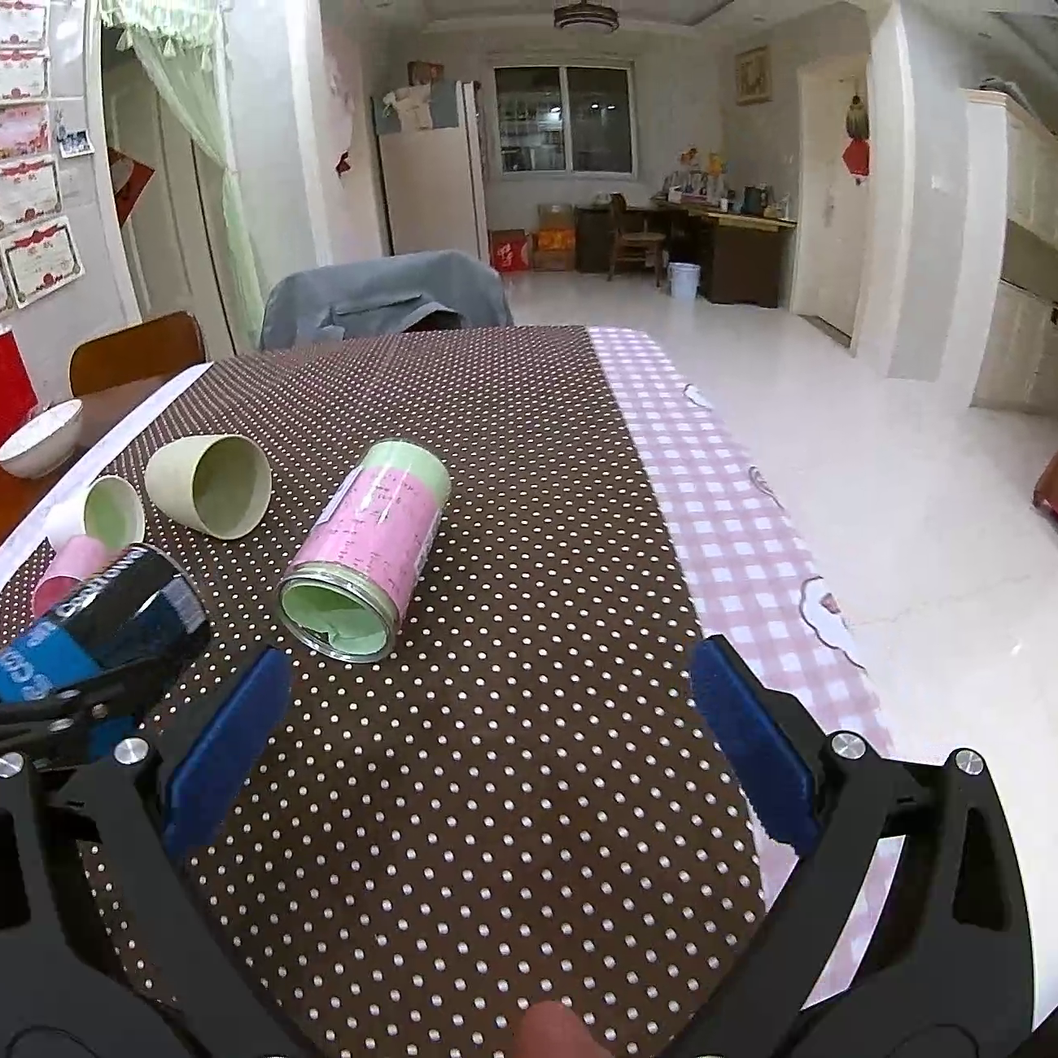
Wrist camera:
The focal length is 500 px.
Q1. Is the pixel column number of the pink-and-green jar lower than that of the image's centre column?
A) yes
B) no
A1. A

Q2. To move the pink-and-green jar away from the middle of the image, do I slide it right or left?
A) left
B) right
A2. A

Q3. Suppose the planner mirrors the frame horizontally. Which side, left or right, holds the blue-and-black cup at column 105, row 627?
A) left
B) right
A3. B

